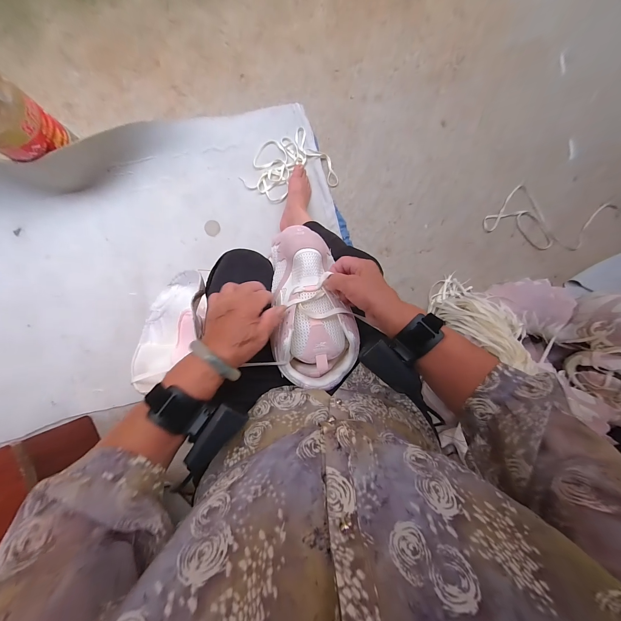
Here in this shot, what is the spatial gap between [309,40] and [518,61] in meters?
0.736

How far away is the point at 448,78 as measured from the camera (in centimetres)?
86.0

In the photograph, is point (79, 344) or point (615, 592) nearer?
point (615, 592)

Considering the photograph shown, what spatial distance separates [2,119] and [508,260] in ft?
4.484

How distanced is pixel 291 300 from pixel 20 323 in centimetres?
87.9

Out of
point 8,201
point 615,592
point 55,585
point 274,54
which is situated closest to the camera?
point 615,592

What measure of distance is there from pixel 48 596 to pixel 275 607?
0.158m

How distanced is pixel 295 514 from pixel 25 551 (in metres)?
0.199

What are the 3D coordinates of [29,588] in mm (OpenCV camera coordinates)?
(-187, 185, 174)

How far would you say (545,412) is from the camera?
0.223 meters

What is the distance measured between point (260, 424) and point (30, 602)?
19.6 centimetres

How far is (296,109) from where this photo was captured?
0.824 meters

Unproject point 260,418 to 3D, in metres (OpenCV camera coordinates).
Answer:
(-0.062, 0.133, 0.321)

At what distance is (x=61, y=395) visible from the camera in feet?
2.449

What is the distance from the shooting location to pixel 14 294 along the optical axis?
2.461 feet

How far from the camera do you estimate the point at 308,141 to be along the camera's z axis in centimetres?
82.8

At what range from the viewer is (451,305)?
0.778 metres

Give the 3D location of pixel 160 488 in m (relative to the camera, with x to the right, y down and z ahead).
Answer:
(-0.143, 0.170, 0.250)

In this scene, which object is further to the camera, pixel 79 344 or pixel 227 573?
pixel 79 344

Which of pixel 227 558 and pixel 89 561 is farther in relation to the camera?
pixel 89 561

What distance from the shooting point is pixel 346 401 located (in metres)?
0.326

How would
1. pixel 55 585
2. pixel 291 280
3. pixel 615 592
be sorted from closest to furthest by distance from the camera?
pixel 615 592 < pixel 55 585 < pixel 291 280

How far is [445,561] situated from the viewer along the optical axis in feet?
0.532
